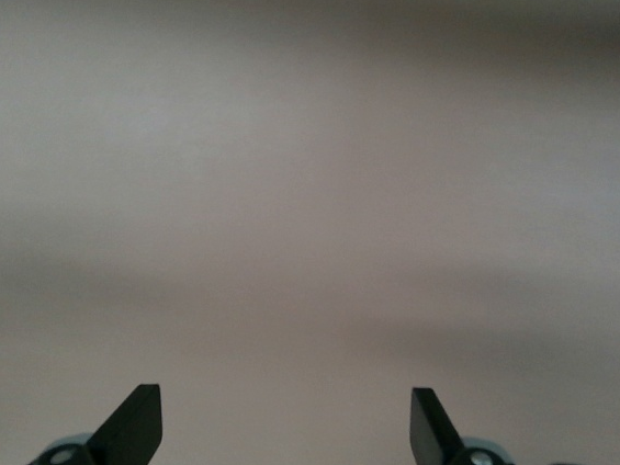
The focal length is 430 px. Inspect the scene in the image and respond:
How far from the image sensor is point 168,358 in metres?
0.555

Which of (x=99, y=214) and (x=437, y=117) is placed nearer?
(x=437, y=117)

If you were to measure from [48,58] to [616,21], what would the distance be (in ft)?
2.158

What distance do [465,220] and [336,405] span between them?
0.284m

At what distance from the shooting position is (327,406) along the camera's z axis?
1.779 ft

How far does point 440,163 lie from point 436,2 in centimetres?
17.9

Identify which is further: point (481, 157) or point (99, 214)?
point (99, 214)

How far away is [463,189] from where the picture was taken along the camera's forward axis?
0.497 m

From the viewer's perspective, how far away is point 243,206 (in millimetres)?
523

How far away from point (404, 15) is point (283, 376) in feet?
1.501

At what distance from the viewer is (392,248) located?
20.17 inches

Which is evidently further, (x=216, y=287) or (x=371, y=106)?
(x=216, y=287)

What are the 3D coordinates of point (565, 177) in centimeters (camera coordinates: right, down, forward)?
(29.6, -6.4, 48.4)

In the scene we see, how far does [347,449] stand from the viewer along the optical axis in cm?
54.6

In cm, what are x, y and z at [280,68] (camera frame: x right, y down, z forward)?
(-3.4, -19.2, 50.0)

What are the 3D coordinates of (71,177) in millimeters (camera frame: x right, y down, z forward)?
(-300, -70, 539)

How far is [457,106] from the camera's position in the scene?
0.487 metres

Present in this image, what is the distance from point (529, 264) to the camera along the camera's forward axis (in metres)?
0.499

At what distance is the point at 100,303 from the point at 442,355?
1.458 feet

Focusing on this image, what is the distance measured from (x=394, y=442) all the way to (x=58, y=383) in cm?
45.7

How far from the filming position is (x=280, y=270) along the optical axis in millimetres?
528
